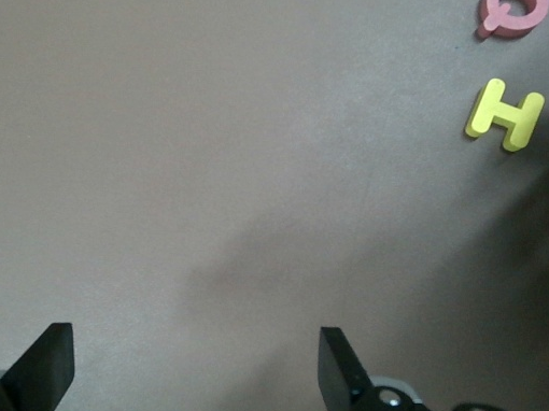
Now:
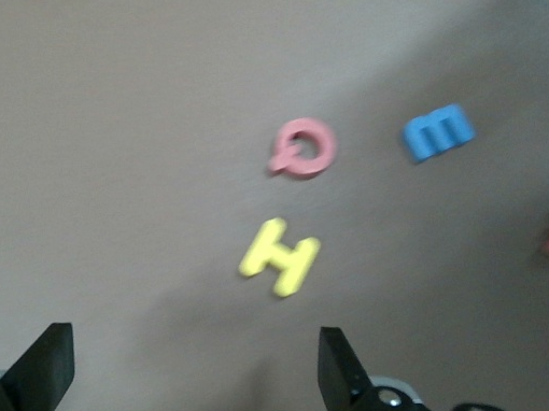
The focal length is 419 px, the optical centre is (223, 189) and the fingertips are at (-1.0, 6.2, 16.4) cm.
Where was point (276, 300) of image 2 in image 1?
[504, 157]
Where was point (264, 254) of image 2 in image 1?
[487, 114]
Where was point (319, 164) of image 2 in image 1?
[532, 19]
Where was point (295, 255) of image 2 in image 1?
[519, 111]
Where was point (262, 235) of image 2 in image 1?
[482, 96]
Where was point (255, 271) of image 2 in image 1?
[482, 131]
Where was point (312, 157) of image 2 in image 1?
[524, 14]
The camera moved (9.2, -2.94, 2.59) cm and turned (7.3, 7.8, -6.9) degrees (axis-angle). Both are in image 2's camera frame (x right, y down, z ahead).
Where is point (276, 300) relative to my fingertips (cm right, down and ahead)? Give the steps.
In image 1: (504, 157)
Lens distortion: small
Without the rotation = (504, 157) rotated by (-7.3, -7.8, 6.9) degrees = (427, 239)
Shift in x = 427 - 276 = 151 px
Pixels from centre = 427 - 223 = 204 px
Depth = (focal length · move right - pixels from centre · move ahead) / shift = (419 · 9.2 - 204 · 2.59) / 151 = (3854.8 - 528.36) / 151 = 3326.44 / 151 = 22.0 cm
Right of the camera = (x - centre x) · depth / focal length = (276 - 223) · 22.0 / 419 = 2.8 cm
Down from the camera = (y - centre y) · depth / focal length = (300 - 189) · 22.0 / 419 = 5.8 cm
From the fingertips = (right, down, depth) - fingertips = (2.8, 5.8, 22.0) - (-1.0, 6.2, 16.4) = (3.8, -0.4, 5.6) cm
Between the fingers? no
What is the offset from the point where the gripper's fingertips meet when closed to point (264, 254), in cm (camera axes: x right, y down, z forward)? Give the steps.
In image 1: (487, 114)
Lens distortion: small
Without the rotation = (487, 114) rotated by (-7.3, -7.8, 6.9) degrees = (415, 198)
Shift in x = 415 - 264 = 151 px
Pixels from centre = 415 - 223 = 192 px
Depth = (focal length · move right - pixels from centre · move ahead) / shift = (419 · 9.2 - 192 · 2.59) / 151 = (3854.8 - 497.28) / 151 = 3357.52 / 151 = 22.2 cm
Right of the camera = (x - centre x) · depth / focal length = (264 - 223) · 22.2 / 419 = 2.2 cm
Down from the camera = (y - centre y) · depth / focal length = (254 - 189) · 22.2 / 419 = 3.4 cm
From the fingertips = (right, down, depth) - fingertips = (2.2, 3.4, 22.2) - (-1.0, 6.2, 16.4) = (3.2, -2.8, 5.8) cm
Between the fingers? no
